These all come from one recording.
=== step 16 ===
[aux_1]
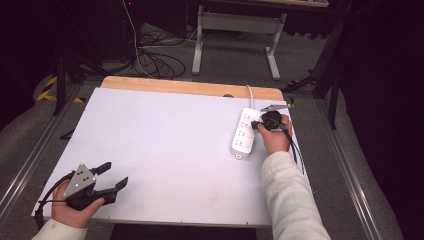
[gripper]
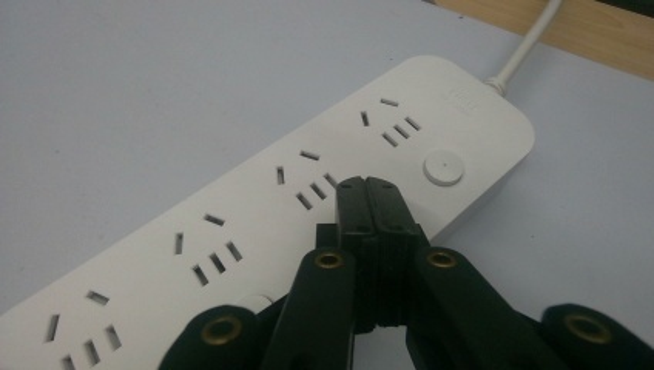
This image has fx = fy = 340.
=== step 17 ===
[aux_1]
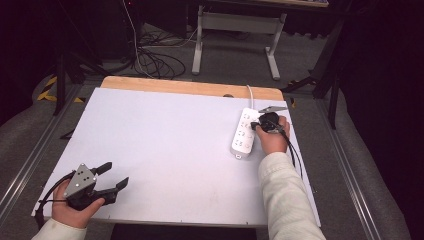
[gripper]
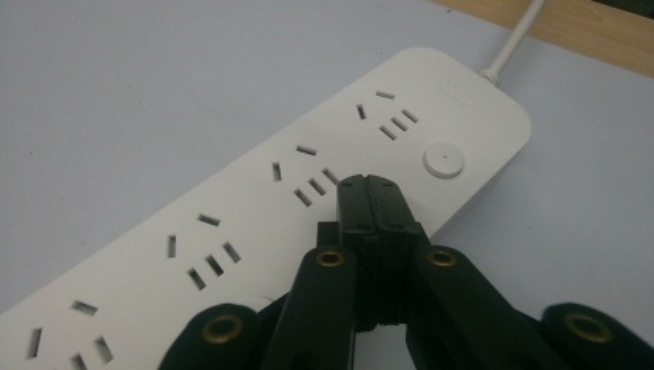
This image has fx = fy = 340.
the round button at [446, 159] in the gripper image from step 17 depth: 12.2 cm
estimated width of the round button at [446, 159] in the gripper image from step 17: 1.4 cm
